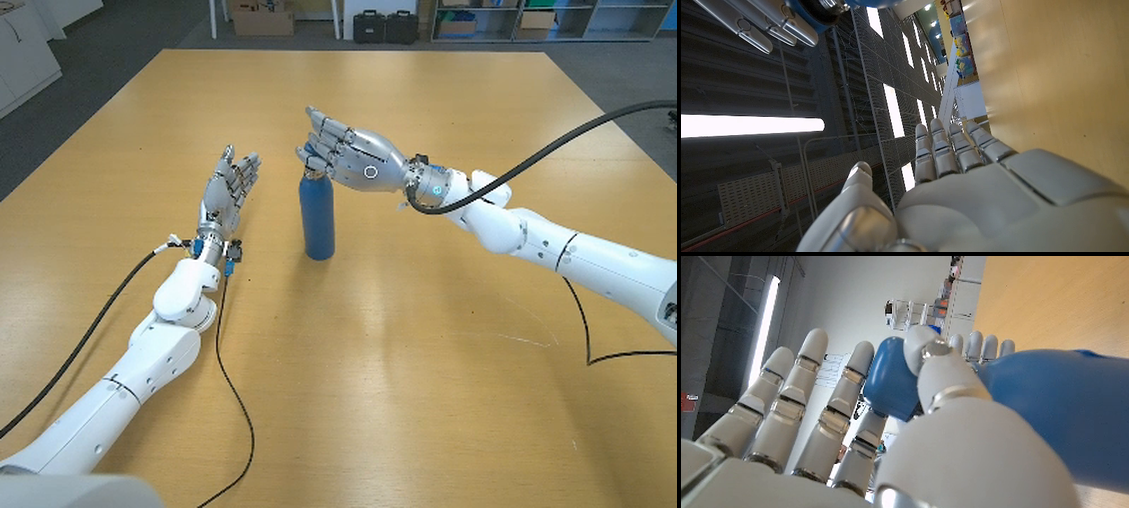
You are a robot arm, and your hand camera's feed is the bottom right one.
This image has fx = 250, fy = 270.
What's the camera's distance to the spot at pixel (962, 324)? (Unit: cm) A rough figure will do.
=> Somewhere near 329 cm.
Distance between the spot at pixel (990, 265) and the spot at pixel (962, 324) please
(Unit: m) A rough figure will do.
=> 2.36 m or so.
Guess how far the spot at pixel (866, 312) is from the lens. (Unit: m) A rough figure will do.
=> About 3.68 m from the camera.
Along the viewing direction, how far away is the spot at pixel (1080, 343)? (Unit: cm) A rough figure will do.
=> The depth is 45 cm.
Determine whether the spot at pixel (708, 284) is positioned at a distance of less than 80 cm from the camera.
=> no
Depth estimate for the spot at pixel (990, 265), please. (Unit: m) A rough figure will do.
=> Looks like 0.98 m.
